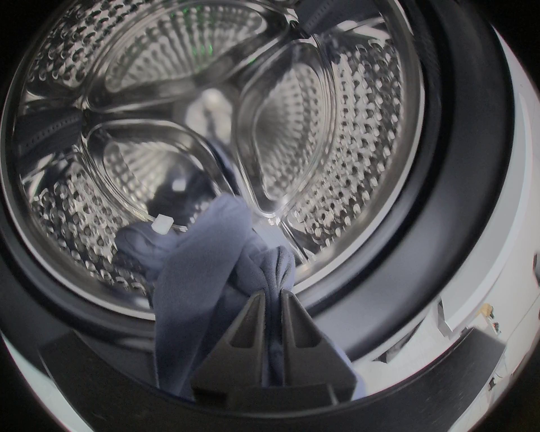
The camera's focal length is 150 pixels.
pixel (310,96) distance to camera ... 0.250m
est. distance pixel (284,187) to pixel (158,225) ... 0.268m
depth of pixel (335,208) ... 0.259m
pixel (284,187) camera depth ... 0.335m
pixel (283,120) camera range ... 0.251m
